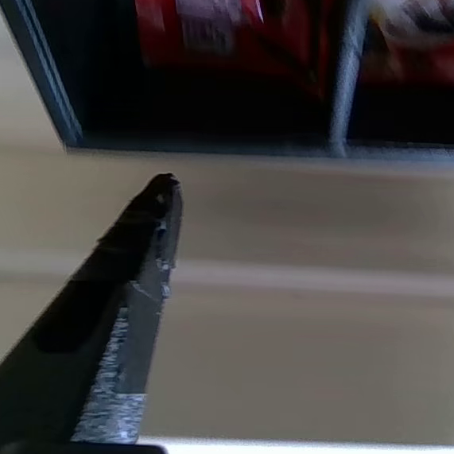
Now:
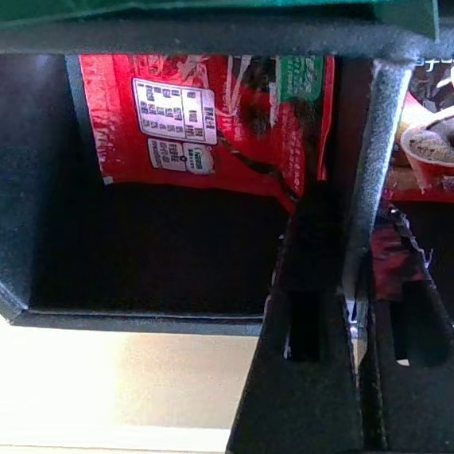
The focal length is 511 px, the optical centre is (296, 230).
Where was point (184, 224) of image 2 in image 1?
[197, 87]
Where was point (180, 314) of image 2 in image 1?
[196, 142]
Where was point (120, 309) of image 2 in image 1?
[146, 137]
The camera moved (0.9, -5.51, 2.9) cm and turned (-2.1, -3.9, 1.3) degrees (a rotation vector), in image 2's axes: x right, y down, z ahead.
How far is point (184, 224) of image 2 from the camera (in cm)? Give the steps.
Match in image 1: (197, 87)
Lens distortion: small
With the camera's turn undone = (197, 87) rotated by (2.1, 3.9, -1.3) degrees = (228, 70)
Disparity in y = 70 - 224 = -154 px
Pixels from centre = 70 - 230 = -160 px
Depth = (focal length * move down - pixels from centre * move ahead) / disparity = (511 * (-5.51) - (-160) * 2.9) / (-154) = (-2815.61 - (-464)) / (-154) = -2351.61 / (-154) = 15.3 cm
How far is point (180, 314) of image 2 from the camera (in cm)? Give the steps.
Match in image 1: (196, 142)
Lens distortion: small
With the camera's turn undone = (196, 142) rotated by (2.1, 3.9, -1.3) degrees = (229, 126)
Disparity in y = 126 - 314 = -188 px
Pixels from centre = 126 - 230 = -104 px
Depth = (focal length * move down - pixels from centre * move ahead) / disparity = (511 * (-5.51) - (-104) * 2.9) / (-188) = (-2815.61 - (-301.6)) / (-188) = -2514.01 / (-188) = 13.4 cm
